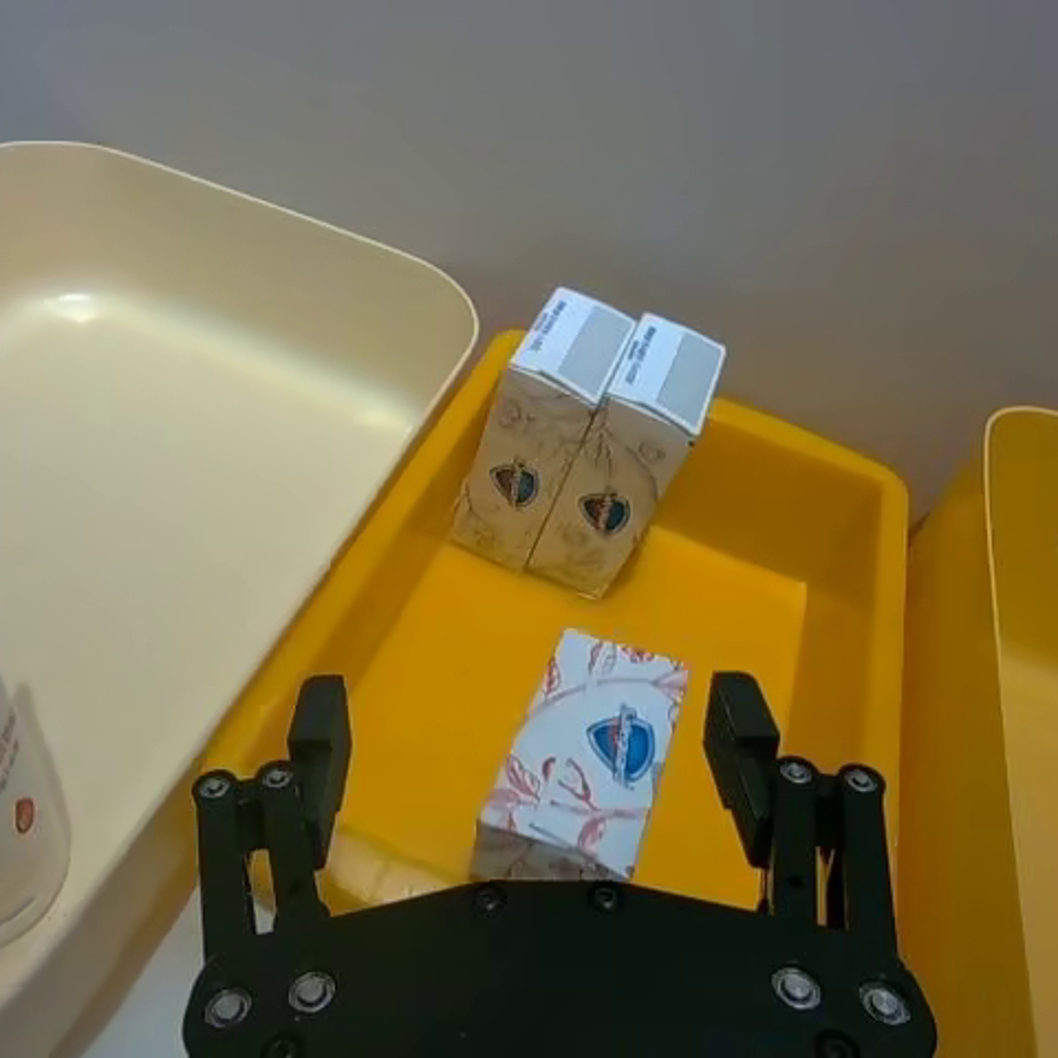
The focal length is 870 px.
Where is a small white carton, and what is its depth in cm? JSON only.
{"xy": [552, 384], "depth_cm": 29.9}
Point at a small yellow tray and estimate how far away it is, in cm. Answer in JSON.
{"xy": [768, 567], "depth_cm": 39.3}
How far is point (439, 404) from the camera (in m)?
0.319
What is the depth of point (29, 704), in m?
0.294
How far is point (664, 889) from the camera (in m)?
0.289
